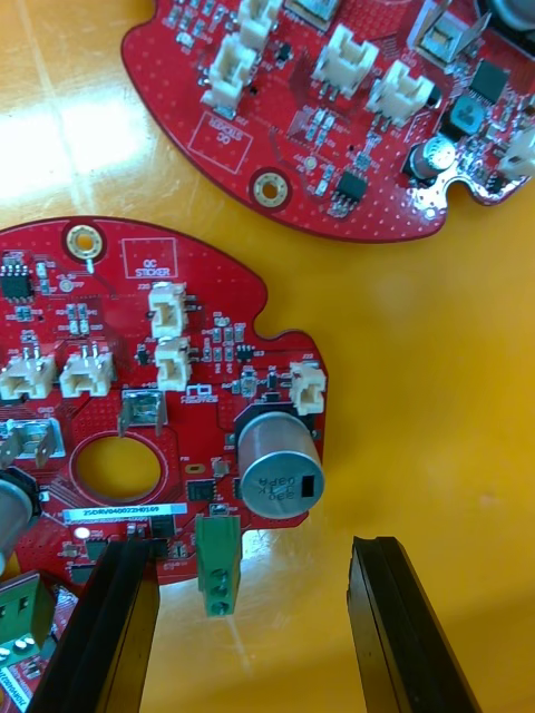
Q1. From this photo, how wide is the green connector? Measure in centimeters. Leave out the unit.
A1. 1.0

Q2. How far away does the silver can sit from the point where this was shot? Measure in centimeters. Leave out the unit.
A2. 8.0

